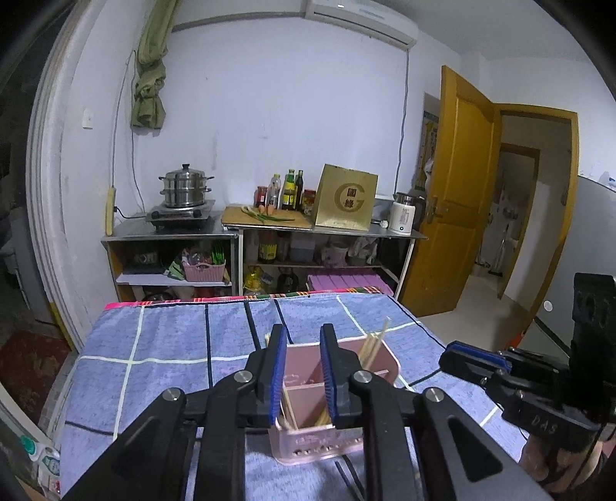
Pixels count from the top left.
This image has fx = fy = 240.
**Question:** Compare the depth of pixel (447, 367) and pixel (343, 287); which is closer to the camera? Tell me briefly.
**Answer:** It's pixel (447, 367).

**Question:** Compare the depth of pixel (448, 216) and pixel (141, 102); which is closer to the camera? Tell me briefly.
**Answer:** It's pixel (141, 102).

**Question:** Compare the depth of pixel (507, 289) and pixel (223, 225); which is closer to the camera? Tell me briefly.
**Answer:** It's pixel (223, 225).

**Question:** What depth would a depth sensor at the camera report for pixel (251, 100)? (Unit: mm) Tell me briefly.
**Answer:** It's about 1173mm away.

